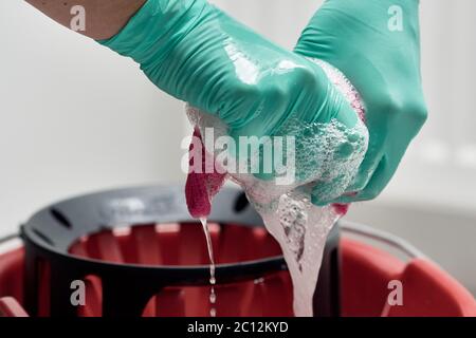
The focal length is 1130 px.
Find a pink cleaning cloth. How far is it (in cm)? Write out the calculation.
Location: (217, 180)
Endpoints: (187, 196), (357, 91)
Apparent size = √((357 - 187)² + (196 - 91)²) = 200 px
Actual size ≈ 15.5 cm
Depth = focal length × actual size / apparent size = 1130 × 15.5 / 200 = 87.6 cm
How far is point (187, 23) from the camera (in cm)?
81.5
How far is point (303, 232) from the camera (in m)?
0.989
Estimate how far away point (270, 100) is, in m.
0.802
